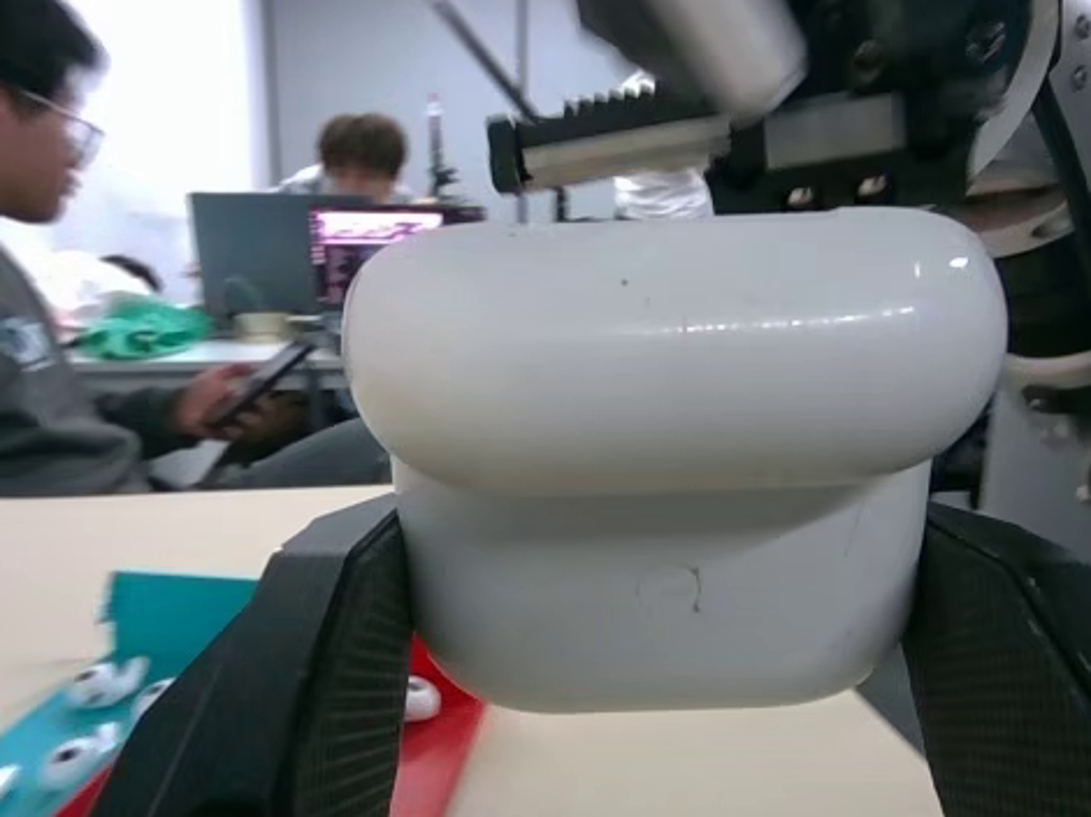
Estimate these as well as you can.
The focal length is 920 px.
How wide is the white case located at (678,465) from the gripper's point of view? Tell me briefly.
Approximately 4.9 cm.

